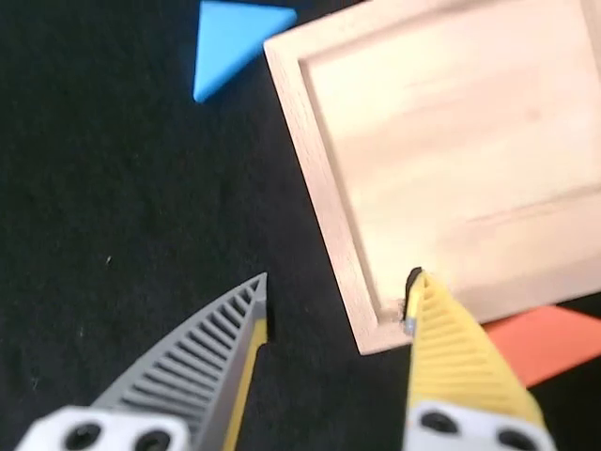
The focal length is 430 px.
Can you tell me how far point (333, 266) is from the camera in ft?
0.522

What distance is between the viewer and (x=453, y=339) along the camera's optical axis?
3.92 inches

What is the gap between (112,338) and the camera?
18.6 centimetres

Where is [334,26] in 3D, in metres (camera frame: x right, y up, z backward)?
(0.015, 0.067, -0.148)

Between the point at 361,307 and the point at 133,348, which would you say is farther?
the point at 133,348

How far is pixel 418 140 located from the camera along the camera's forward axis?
152mm

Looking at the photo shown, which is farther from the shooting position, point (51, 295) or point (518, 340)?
point (51, 295)

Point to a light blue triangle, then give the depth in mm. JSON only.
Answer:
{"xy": [230, 38], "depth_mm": 144}

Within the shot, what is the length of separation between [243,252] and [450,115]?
0.094m

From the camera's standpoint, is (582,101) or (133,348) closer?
(582,101)

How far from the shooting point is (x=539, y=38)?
0.480 feet

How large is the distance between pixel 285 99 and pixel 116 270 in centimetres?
10.0

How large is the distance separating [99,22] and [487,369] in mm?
174

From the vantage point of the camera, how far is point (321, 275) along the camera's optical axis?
0.573 feet

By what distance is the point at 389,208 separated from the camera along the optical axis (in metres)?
0.156

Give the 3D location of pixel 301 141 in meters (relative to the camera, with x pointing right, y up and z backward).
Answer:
(0.004, 0.028, -0.152)

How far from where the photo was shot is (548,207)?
15.4 cm

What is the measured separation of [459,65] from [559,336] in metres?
0.107
